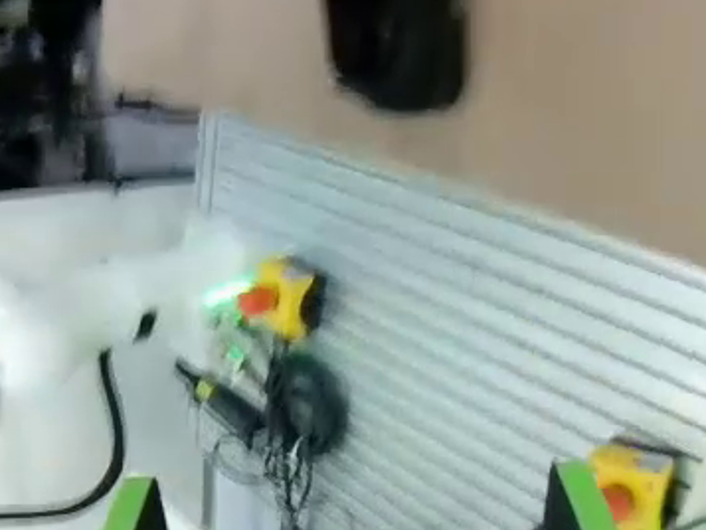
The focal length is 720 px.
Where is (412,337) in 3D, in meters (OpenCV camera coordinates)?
(0.068, 0.083, 0.822)

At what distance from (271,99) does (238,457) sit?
1.984 ft

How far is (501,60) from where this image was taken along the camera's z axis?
523mm

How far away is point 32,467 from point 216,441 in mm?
1052

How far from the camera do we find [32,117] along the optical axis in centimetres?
294.2

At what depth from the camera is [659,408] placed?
2.001 feet

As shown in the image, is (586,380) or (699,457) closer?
(699,457)

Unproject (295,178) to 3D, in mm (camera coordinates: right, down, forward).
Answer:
(-74, -111, 924)

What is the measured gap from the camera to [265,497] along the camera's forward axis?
106.8 cm

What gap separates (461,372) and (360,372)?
15.8 centimetres

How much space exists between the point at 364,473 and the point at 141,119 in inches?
81.68

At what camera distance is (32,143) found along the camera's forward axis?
132.79 inches

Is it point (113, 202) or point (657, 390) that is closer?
point (657, 390)

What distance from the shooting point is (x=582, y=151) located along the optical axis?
489 millimetres

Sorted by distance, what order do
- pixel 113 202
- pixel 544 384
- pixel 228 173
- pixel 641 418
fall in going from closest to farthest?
pixel 641 418 < pixel 544 384 < pixel 228 173 < pixel 113 202

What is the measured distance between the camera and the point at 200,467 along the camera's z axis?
1.29m

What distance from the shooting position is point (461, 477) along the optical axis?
0.80 m

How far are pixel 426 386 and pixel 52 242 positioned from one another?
2.391 ft

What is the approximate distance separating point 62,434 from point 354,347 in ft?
4.50

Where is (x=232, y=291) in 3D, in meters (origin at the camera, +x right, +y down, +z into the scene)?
(-0.164, 0.036, 0.966)

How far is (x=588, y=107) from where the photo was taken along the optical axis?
479 mm

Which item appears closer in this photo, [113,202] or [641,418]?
[641,418]

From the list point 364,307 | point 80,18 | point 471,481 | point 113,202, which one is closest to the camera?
point 471,481
